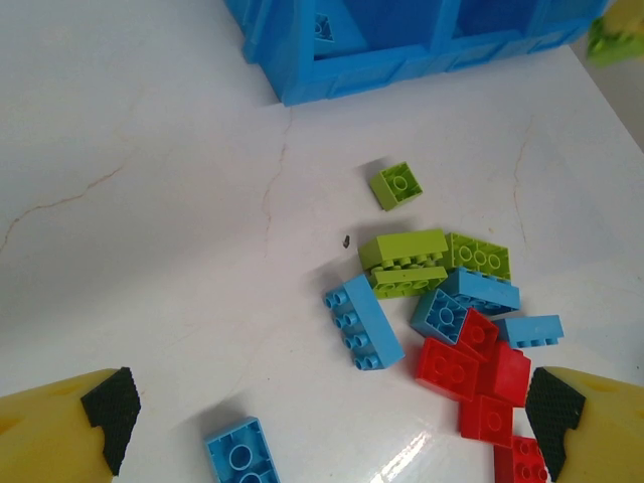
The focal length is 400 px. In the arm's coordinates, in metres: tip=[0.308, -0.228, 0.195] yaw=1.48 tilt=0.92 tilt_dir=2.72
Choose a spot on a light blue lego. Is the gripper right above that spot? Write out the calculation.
Light blue lego: pixel (477, 291)
Spot straight below the gripper: (218, 400)
Gap right in the image: about 0.190 m
Gap up in the image: about 0.079 m
Image right, in the arm's axes = (cos(yaw), sin(yaw)) = (cos(1.48), sin(1.48)) = (0.091, 0.996)
Image up, in the arm's axes = (-sin(yaw), cos(yaw)) = (-0.996, 0.091)
Move = gap right * image right + gap up * image up = 0.190 * (0.091, 0.996) + 0.079 * (-0.996, 0.091) = (-0.061, 0.196) m
New position = tip + move = (0.308, -0.228) + (-0.061, 0.196) = (0.247, -0.032) m
Length of the move = sqrt((-0.061)^2 + 0.196^2) = 0.205 m
Lined up (within 0.02 m)? 0.205 >= 0.02, so no
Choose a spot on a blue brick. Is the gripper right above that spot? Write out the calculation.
Blue brick: pixel (369, 337)
Spot straight below the gripper: (218, 400)
Gap right in the image: about 0.092 m
Gap up in the image: about 0.038 m
Image right, in the arm's axes = (cos(yaw), sin(yaw)) = (cos(1.48), sin(1.48)) = (0.091, 0.996)
Image up, in the arm's axes = (-sin(yaw), cos(yaw)) = (-0.996, 0.091)
Move = gap right * image right + gap up * image up = 0.092 * (0.091, 0.996) + 0.038 * (-0.996, 0.091) = (-0.029, 0.095) m
New position = tip + move = (0.308, -0.228) + (-0.029, 0.095) = (0.279, -0.133) m
Length of the move = sqrt((-0.029)^2 + 0.095^2) = 0.099 m
Lined up (within 0.02 m)? 0.099 >= 0.02, so no
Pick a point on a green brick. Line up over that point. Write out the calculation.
Green brick: pixel (394, 185)
Spot straight below the gripper: (218, 400)
Gap right in the image: about 0.125 m
Gap up in the image: about 0.164 m
Image right, in the arm's axes = (cos(yaw), sin(yaw)) = (cos(1.48), sin(1.48)) = (0.091, 0.996)
Image up, in the arm's axes = (-sin(yaw), cos(yaw)) = (-0.996, 0.091)
Move = gap right * image right + gap up * image up = 0.125 * (0.091, 0.996) + 0.164 * (-0.996, 0.091) = (-0.152, 0.139) m
New position = tip + move = (0.308, -0.228) + (-0.152, 0.139) = (0.156, -0.089) m
Length of the move = sqrt((-0.152)^2 + 0.139^2) = 0.206 m
Lined up before the move (within 0.02 m)? 0.206 >= 0.02, so no
